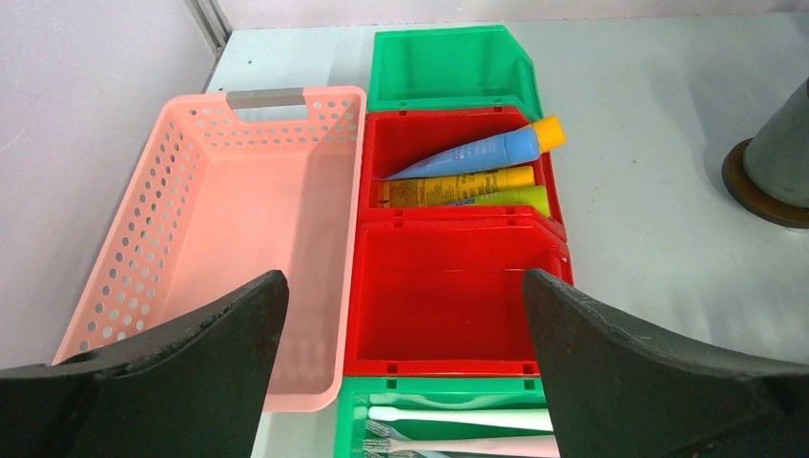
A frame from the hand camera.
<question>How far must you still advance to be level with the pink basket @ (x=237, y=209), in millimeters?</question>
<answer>About 218 millimeters.</answer>
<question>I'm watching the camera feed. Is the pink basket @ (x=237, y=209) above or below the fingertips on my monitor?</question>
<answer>In the image, the pink basket @ (x=237, y=209) is above the fingertips.</answer>
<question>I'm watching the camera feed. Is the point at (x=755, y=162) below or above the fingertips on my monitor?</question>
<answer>The point at (x=755, y=162) appears above the fingertips in the camera image.</answer>
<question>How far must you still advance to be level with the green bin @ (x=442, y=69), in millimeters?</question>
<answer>About 368 millimeters.</answer>
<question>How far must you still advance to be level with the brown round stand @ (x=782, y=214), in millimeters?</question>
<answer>About 159 millimeters.</answer>
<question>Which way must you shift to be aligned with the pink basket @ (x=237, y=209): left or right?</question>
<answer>The pink basket @ (x=237, y=209)? left.</answer>
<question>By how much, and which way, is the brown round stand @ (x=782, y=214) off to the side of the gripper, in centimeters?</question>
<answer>33.3 centimeters to the right, more or less.</answer>
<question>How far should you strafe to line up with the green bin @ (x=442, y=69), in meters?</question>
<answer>0.043 meters to the right to line up with the green bin @ (x=442, y=69).</answer>
